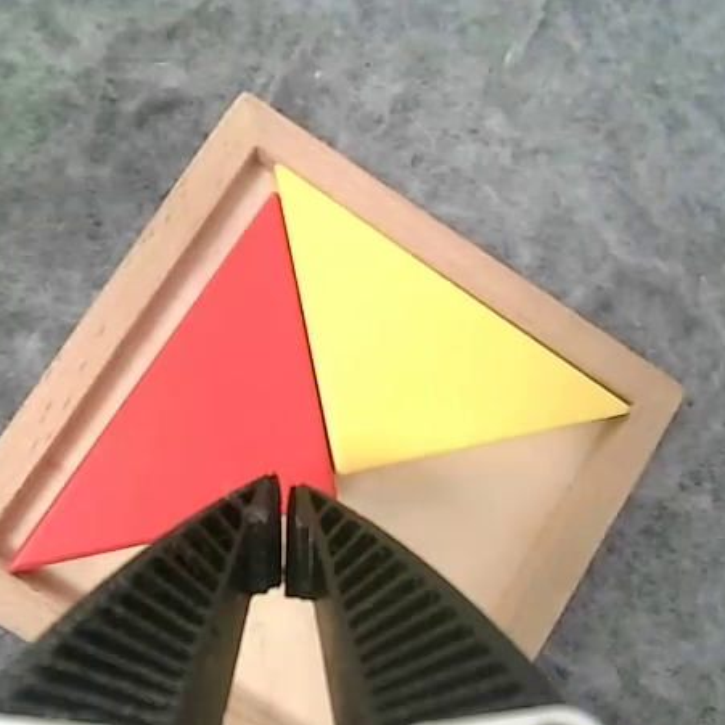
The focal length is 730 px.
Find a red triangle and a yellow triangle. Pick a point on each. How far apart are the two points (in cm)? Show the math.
Red triangle: at (222, 412), depth ≈ 15.4 cm
Yellow triangle: at (423, 372), depth ≈ 16.0 cm
Difference across the image ≈ 4.4 cm
Depth difference = 16.0 - 15.4 = 0.6 cm
Straight-line distance = √(difference across the image² + depth difference²) = √(4.4² + 0.6²) = 4.4 cm
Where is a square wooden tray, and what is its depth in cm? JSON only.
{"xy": [512, 516], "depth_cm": 16.7}
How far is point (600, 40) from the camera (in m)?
0.179
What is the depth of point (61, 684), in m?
0.084
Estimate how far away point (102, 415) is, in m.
0.158
